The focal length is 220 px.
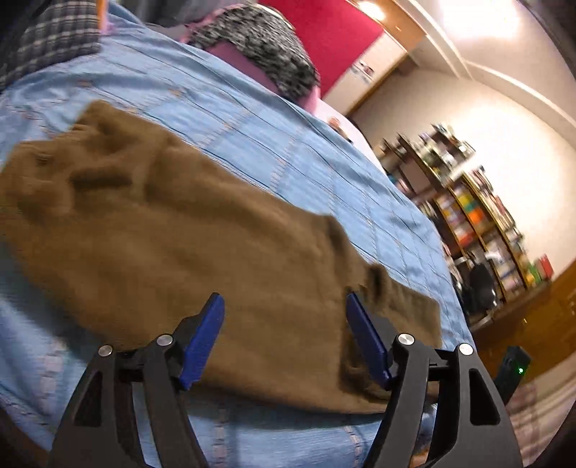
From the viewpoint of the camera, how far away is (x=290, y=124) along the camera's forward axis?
1.837ft

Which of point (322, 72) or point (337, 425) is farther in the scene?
point (322, 72)

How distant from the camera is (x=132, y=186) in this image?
14.9 centimetres

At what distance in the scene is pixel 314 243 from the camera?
0.275 m

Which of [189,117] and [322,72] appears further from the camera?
[322,72]

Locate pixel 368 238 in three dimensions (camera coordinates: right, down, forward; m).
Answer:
(0.193, -0.001, 0.494)

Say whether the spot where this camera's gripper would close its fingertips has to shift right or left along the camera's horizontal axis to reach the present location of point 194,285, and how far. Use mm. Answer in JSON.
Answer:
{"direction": "left", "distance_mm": 67}

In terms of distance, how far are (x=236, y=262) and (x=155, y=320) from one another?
0.286ft

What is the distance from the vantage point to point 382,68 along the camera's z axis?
277.7cm

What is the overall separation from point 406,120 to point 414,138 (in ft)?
2.233

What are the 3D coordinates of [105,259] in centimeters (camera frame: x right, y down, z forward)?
(-12.1, 1.4, 11.3)

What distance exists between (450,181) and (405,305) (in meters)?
2.894

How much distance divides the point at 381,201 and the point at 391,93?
546.1cm

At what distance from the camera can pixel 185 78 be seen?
0.383 metres

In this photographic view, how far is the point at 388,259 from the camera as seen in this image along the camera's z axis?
504 mm

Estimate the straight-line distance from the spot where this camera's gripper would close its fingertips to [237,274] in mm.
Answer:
67

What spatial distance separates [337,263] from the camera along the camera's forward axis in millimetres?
283

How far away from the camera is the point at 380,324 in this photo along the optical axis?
0.082 m

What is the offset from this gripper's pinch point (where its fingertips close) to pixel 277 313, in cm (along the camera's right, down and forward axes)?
(-0.7, 3.1, 5.9)

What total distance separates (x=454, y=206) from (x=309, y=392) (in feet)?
9.613

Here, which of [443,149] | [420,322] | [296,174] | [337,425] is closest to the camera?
[337,425]

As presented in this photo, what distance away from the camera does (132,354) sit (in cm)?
6.1

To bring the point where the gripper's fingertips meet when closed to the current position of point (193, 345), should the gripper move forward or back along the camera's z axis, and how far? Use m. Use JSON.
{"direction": "back", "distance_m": 0.060}

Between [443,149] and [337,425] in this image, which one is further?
[443,149]

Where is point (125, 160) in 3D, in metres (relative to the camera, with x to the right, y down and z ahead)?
(-0.136, -0.067, 0.145)

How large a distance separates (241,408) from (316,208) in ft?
1.129

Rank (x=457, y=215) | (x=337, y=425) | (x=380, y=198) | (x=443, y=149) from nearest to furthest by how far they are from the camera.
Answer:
(x=337, y=425) < (x=380, y=198) < (x=457, y=215) < (x=443, y=149)
